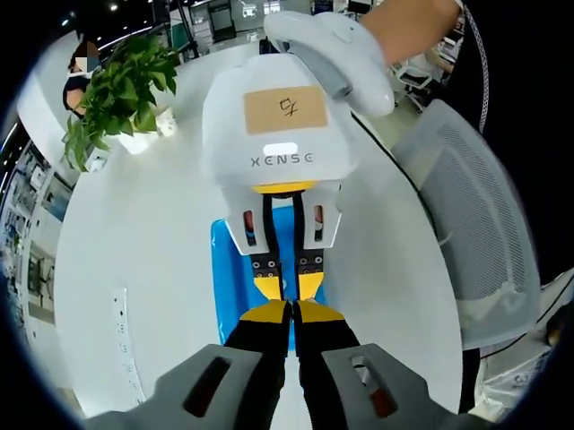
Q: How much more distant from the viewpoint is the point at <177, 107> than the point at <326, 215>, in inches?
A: 14.6
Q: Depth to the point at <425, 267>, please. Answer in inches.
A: 9.3
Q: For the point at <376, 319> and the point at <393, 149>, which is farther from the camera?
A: point at <393, 149>
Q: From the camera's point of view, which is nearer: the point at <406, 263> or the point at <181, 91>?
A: point at <406, 263>
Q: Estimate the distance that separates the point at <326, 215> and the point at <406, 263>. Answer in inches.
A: 7.8
